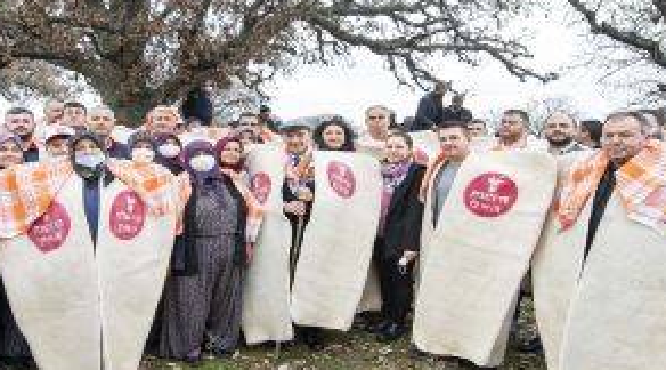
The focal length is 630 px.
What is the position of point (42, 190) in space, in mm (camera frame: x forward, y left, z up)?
(4371, 2124, -42)

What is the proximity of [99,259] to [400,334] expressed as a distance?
10.2 ft

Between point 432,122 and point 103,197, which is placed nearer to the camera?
point 103,197

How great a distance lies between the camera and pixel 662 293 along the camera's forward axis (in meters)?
4.28

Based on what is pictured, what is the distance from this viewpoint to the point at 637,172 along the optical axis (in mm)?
4418

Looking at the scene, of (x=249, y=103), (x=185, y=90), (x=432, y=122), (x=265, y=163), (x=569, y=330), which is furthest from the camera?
(x=249, y=103)

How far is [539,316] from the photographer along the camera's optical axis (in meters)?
4.98

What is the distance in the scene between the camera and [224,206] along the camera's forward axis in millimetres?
5274

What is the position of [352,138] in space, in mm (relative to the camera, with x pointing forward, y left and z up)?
(6117, -162, 454)

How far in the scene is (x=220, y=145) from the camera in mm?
5455

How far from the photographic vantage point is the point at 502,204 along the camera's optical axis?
201 inches

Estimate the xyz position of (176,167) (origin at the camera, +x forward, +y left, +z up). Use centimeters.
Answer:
(537, 138, 15)

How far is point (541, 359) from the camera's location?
595cm

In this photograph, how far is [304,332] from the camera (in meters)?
6.14

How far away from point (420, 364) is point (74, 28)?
28.4 ft

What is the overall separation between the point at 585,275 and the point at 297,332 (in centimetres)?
283

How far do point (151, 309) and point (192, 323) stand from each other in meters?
0.58

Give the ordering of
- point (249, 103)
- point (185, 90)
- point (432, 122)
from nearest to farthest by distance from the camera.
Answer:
point (432, 122), point (185, 90), point (249, 103)

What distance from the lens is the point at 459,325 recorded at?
532 centimetres

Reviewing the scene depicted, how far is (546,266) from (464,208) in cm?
76

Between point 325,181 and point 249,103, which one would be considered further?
point 249,103

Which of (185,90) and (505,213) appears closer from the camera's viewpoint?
(505,213)

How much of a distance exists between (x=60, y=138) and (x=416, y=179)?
10.2ft
